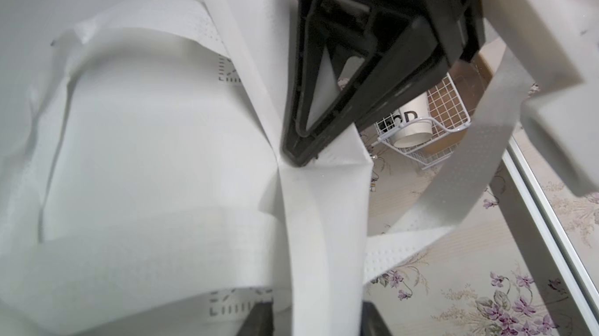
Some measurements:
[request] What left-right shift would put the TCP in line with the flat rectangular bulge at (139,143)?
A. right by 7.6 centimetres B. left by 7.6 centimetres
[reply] B
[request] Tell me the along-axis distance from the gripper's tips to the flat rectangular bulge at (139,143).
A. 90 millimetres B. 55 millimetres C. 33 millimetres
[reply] B
